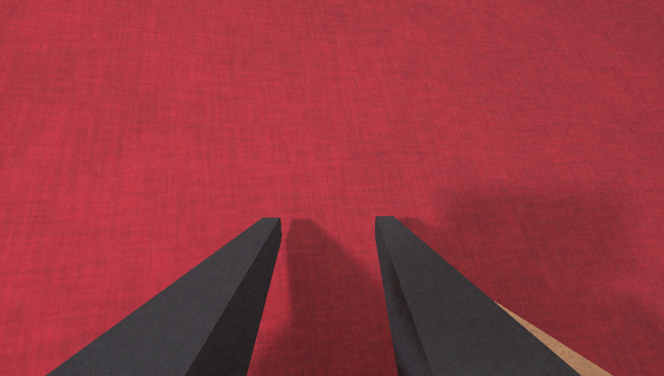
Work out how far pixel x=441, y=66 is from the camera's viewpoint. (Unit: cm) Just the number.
24.3

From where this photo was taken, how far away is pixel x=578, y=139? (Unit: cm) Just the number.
24.3

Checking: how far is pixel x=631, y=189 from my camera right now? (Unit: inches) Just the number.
9.2

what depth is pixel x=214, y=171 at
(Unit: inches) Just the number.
6.8

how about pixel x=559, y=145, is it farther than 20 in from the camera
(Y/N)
N

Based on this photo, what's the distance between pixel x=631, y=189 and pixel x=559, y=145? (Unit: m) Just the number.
0.052

